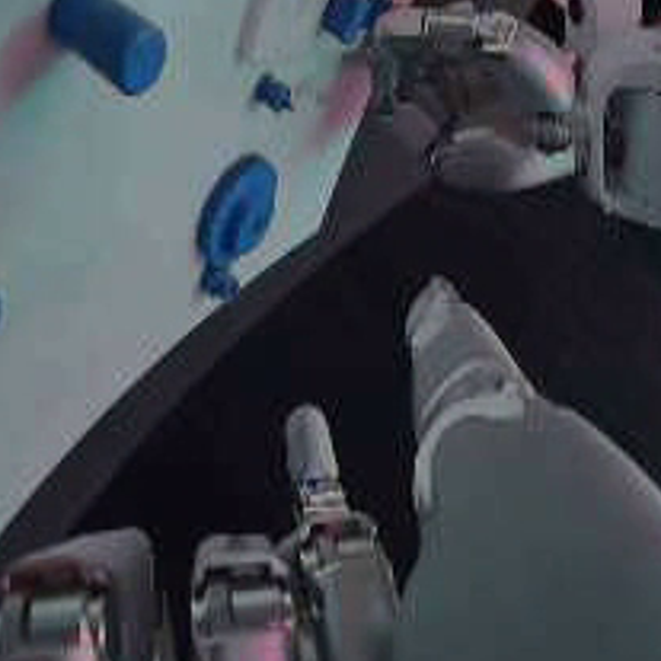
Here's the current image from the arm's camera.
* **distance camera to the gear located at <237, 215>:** 0.269 meters
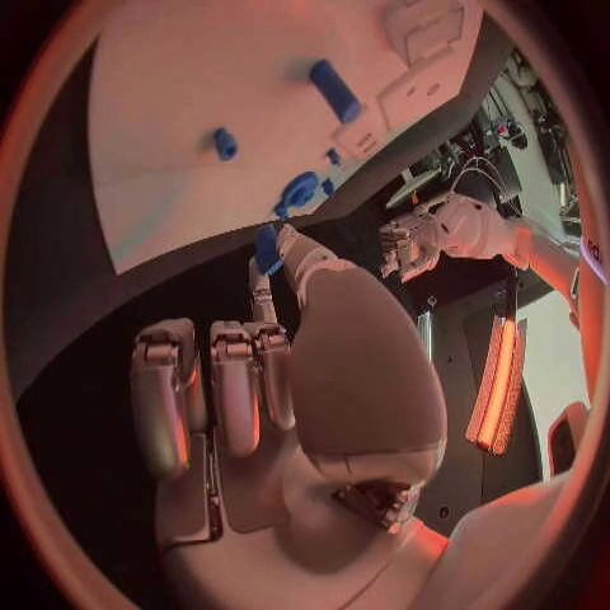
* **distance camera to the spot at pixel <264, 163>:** 0.148 meters
